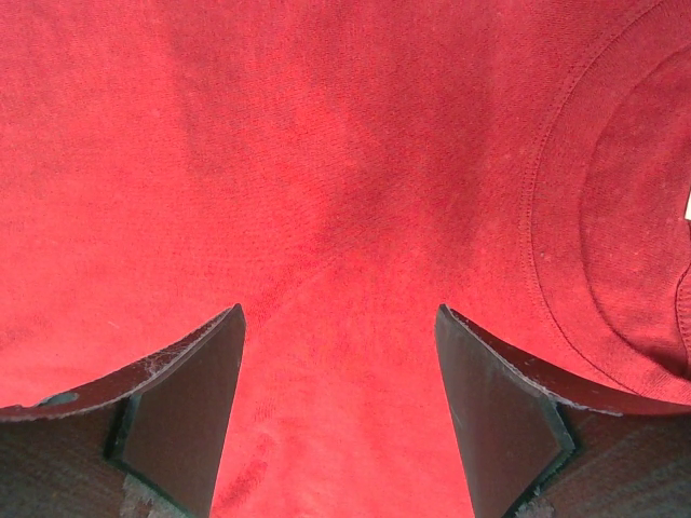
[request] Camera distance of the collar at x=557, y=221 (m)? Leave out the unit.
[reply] 0.184
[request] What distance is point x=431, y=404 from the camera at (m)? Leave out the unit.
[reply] 0.226
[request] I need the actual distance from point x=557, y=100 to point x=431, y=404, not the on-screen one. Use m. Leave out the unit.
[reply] 0.158
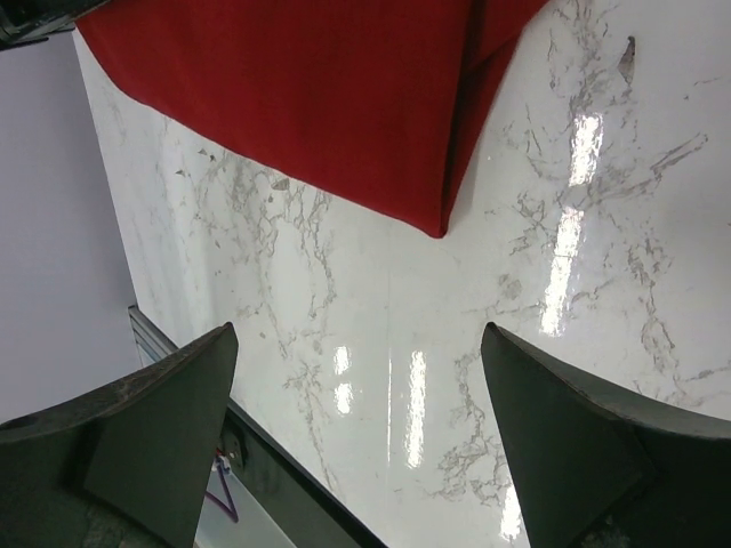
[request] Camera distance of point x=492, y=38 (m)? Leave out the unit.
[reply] 0.183
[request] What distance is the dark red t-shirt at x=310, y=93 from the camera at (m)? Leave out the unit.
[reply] 0.223
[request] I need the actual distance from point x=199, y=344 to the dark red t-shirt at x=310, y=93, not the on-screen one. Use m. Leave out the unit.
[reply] 0.150
